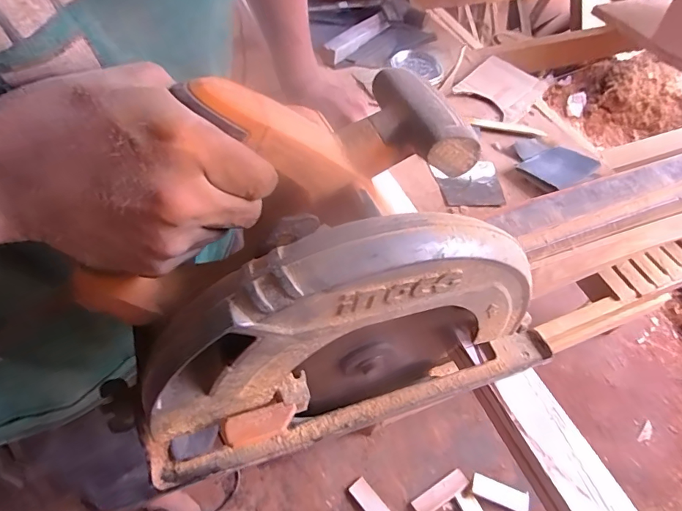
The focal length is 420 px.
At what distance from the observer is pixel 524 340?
0.344m

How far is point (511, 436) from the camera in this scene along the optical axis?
30.3cm

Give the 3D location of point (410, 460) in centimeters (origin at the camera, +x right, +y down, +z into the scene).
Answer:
(18.4, 54.0, 107.5)

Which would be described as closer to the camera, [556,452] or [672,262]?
[556,452]

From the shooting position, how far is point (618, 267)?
98.5 cm

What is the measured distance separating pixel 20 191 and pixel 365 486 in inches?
41.53

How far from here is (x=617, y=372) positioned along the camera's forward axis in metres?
1.301

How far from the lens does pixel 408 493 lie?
1024 millimetres

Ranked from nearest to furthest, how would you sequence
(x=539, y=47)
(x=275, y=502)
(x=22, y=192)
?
(x=22, y=192)
(x=275, y=502)
(x=539, y=47)

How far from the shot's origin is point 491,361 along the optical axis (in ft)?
1.068

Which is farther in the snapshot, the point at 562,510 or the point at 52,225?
the point at 562,510

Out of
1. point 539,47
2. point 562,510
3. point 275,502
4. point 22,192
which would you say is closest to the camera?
point 22,192

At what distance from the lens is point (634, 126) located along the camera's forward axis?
2.064m

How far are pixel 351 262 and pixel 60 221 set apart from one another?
0.126 meters

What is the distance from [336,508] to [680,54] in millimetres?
1235

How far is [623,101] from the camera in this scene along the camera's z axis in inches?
83.04

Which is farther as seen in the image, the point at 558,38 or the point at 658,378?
the point at 658,378

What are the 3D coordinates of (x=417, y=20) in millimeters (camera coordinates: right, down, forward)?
(155, -472, 875)

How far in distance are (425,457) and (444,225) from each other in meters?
1.056

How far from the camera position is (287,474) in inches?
40.52

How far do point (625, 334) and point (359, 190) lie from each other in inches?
60.16

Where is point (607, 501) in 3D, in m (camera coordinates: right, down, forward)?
(0.177, 0.164, 0.265)

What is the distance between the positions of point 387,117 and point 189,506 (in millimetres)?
992
